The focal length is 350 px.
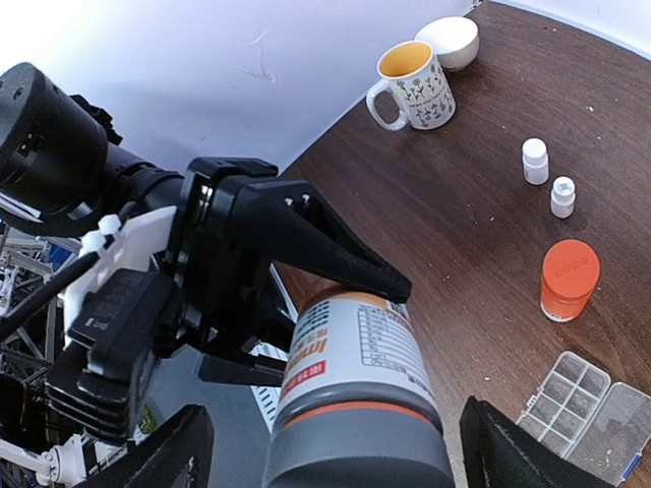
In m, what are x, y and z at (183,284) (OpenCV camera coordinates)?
(-0.064, 0.019, 0.140)

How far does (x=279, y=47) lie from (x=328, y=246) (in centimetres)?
56.0

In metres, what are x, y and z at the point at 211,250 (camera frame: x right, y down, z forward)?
(-0.048, 0.004, 0.134)

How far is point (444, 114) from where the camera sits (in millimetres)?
483

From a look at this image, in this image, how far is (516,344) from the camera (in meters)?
0.329

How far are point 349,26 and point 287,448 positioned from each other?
27.14 inches

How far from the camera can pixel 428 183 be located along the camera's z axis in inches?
18.71

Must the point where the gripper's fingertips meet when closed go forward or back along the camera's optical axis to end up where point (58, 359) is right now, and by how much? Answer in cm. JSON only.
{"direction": "back", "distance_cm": 2.6}

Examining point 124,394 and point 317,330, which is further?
point 317,330

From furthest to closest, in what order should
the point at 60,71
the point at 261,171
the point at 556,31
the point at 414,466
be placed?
1. the point at 556,31
2. the point at 60,71
3. the point at 261,171
4. the point at 414,466

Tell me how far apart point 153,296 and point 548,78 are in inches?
23.24

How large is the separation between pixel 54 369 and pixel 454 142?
0.521 meters

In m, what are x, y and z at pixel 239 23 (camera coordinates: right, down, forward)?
(-0.156, -0.373, 0.498)

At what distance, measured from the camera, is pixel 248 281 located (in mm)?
173

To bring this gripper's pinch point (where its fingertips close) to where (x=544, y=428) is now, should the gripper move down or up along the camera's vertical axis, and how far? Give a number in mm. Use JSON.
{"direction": "down", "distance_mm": 136}

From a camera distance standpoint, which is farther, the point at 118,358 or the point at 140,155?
the point at 140,155

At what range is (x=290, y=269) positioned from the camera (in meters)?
0.546

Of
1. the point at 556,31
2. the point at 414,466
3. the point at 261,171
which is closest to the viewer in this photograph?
the point at 414,466

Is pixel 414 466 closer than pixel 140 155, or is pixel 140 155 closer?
pixel 414 466

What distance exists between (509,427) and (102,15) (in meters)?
0.646

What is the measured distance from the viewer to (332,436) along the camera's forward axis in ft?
0.225

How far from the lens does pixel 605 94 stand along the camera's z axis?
36.6cm

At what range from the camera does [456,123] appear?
1.614ft

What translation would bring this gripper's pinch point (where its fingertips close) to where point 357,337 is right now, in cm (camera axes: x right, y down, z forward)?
(0.7, -2.5, 1.3)

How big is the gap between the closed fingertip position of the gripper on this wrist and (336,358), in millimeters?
21

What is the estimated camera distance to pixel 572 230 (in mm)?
340

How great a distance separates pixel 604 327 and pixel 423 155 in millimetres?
349
